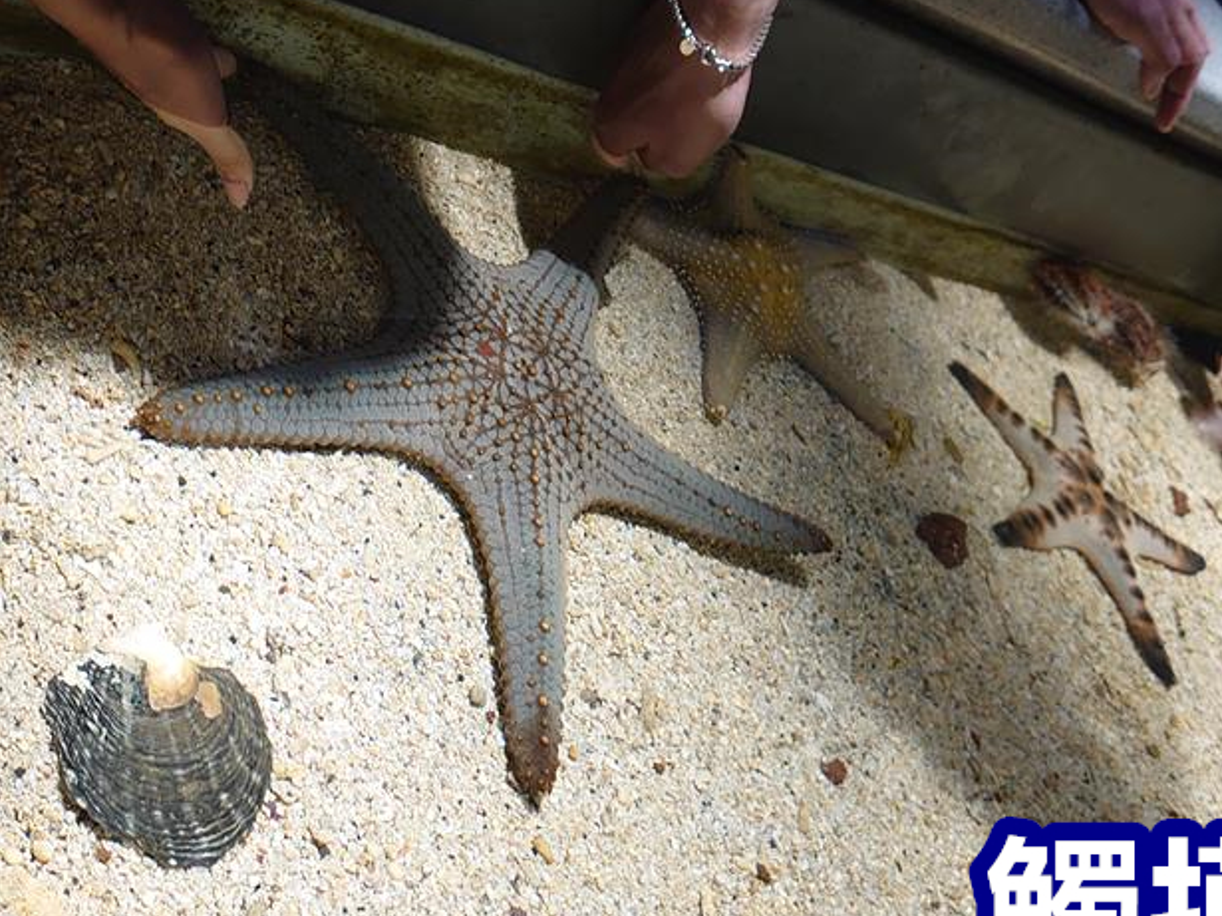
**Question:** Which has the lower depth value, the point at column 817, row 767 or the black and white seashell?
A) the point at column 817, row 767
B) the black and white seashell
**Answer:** B

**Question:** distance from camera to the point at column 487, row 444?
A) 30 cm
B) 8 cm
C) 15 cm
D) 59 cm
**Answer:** D

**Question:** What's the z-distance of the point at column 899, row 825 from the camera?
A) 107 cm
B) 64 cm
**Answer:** B

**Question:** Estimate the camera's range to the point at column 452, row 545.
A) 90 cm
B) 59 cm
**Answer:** B

